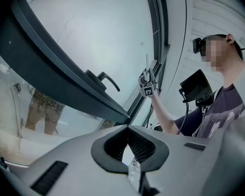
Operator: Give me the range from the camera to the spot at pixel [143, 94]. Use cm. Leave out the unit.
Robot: 35.1
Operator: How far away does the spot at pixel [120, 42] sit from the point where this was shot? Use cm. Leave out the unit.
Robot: 26.2
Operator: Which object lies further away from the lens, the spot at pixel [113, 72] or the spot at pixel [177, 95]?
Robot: spot at pixel [177, 95]
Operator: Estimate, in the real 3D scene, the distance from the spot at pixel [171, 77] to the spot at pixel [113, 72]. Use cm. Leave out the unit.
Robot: 194.4
